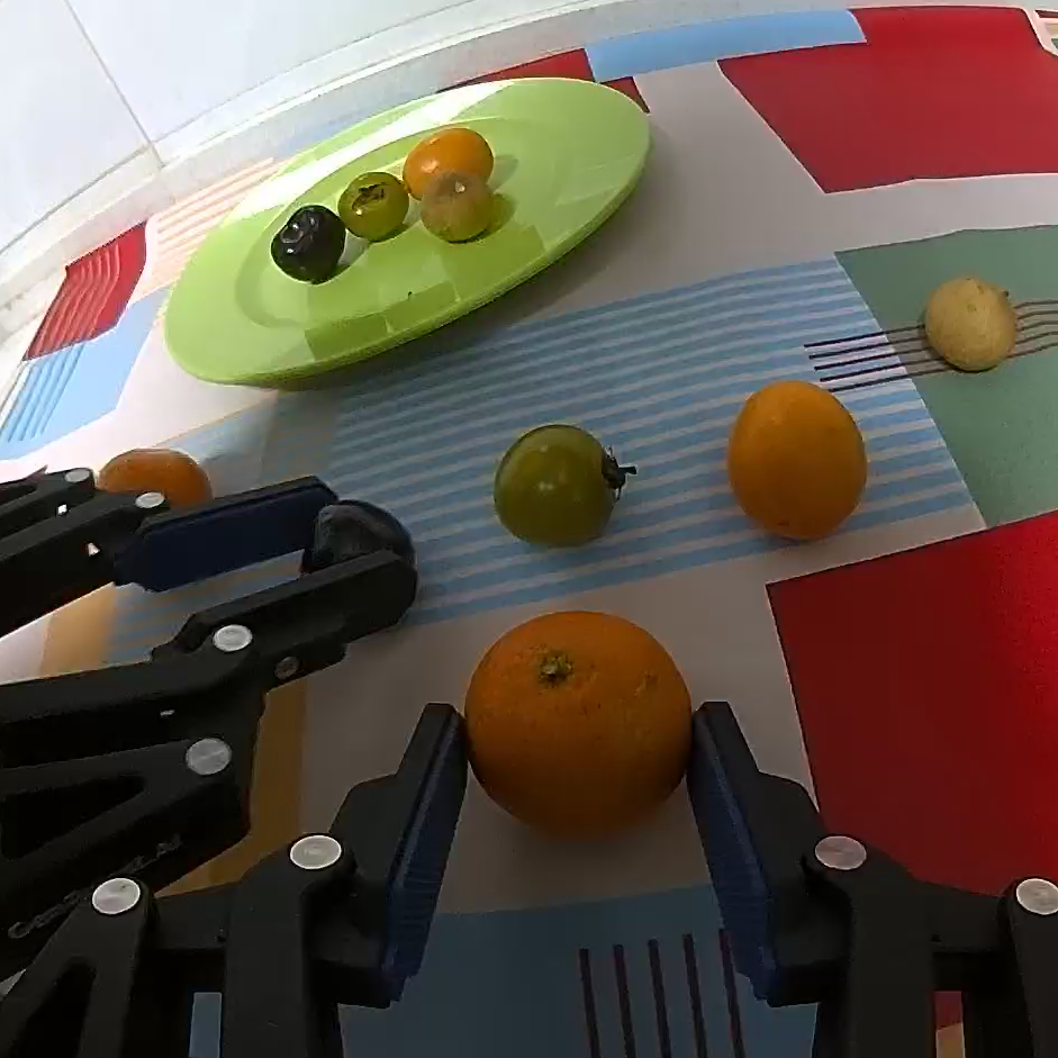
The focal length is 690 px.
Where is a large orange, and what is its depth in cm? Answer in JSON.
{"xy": [575, 703], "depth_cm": 10.3}
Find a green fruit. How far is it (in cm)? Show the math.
Location: (555, 489)
Edge pixels: (528, 541), (584, 432)
Apparent size = sqrt((584 - 528)^2 + (541 - 432)^2) = 123 px
True size: about 2.7 cm
Depth = focal length * true size / apparent size = 690 * 2.7 / 123 = 15.1 cm
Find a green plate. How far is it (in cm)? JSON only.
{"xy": [568, 144], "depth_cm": 25.6}
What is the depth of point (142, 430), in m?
0.24
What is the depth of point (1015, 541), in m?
0.14
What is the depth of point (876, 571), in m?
0.14
